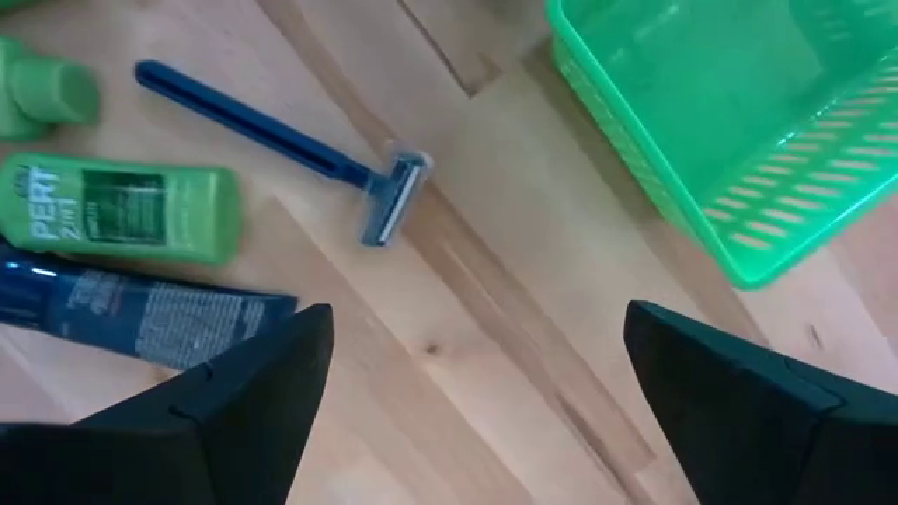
(1) closer to the fingers: the green Pert bottle @ (104, 208) or the blue razor
Solution: That's the blue razor.
